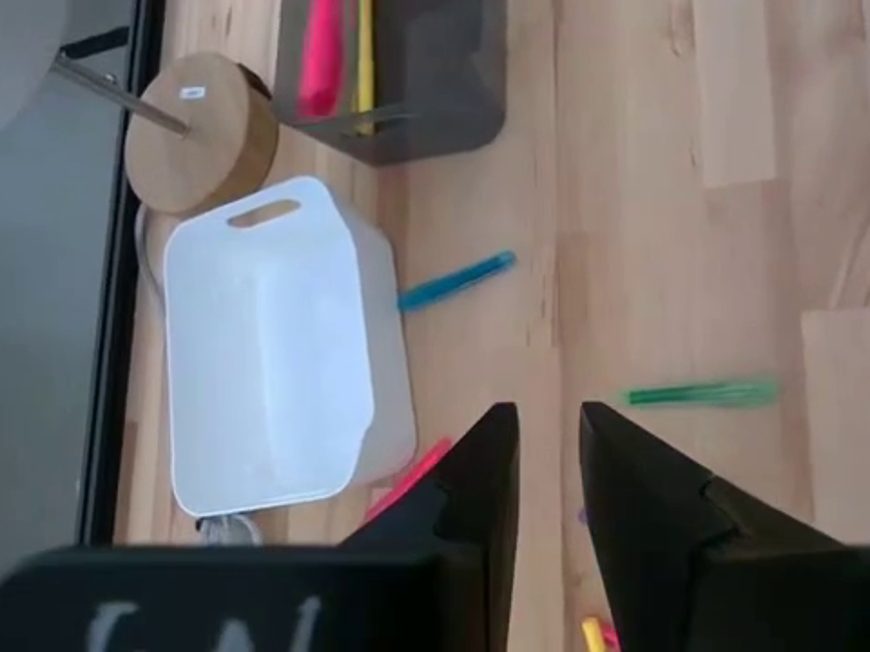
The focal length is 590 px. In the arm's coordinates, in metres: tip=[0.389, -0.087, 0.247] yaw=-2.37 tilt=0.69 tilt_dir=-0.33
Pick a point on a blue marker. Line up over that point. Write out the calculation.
Blue marker: at (441, 288)
Where the gripper would land: (671, 466)
Error right in the image ≈ -0.144 m
Error up in the image ≈ 0.122 m
Image right, in the arm's axes = (cos(yaw), sin(yaw)) = (cos(-2.37), sin(-2.37)) = (-0.717, -0.697)
Image up, in the arm's axes = (-sin(yaw), cos(yaw)) = (0.697, -0.717)
Move = error right * image right + error up * image up = -0.144 * (-0.717, -0.697) + 0.122 * (0.697, -0.717) = (0.188, 0.013) m
Target = tip + move = (0.389, -0.087) + (0.188, 0.013) = (0.577, -0.074) m
Distance to move = sqrt(0.188^2 + 0.013^2) = 0.188 m
Lined up before the move (within 0.02 m)? 0.188 >= 0.02, so no
